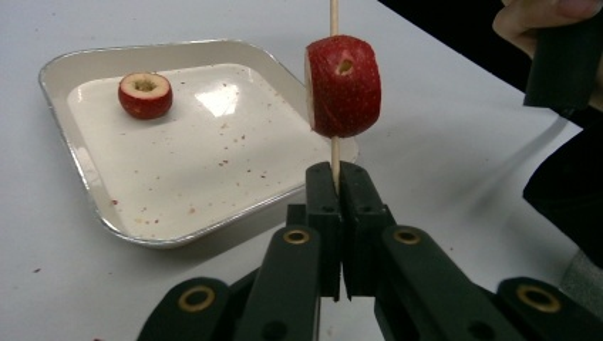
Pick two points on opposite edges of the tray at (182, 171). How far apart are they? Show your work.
Real size ≈ 15.1 cm
Edges: (78, 168), (293, 78)
Apparent size = √((293 - 78)² + (168 - 78)²) = 233 px
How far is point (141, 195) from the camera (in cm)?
15.2
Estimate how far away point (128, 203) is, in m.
0.148
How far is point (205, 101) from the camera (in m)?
0.212
